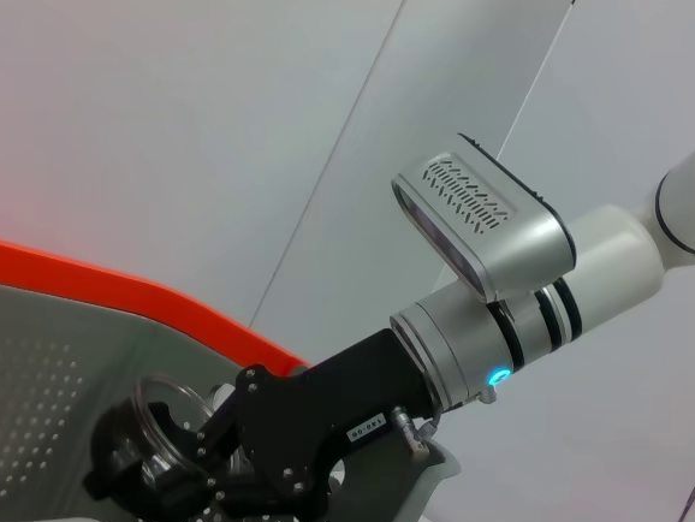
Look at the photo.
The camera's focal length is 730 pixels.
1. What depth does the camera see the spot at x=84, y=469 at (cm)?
I'd say 50.1 cm.
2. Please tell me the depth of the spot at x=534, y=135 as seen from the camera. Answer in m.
0.965 m.
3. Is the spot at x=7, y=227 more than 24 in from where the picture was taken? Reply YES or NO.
NO.
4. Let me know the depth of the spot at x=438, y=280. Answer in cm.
101.5 cm from the camera.
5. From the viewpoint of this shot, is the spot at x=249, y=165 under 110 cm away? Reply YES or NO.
YES.
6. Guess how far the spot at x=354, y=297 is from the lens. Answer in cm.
The depth is 84.1 cm.
